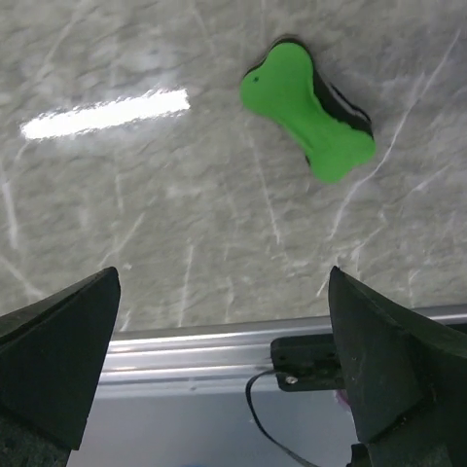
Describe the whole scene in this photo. A green and black object with rounded, wider ends and a narrower middle lies on a grey, marble-patterned surface. A silver metallic edge runs along the near side of the surface, with a black fitting and a dark cable by it. Two dark gripper fingers reach in from the lower left and lower right.
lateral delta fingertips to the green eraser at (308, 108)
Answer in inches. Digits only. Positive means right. 1.6
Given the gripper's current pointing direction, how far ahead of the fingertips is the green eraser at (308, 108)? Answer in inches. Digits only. 3.2
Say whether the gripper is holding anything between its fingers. No, it's empty.
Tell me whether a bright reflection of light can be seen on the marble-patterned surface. Yes, there is one.
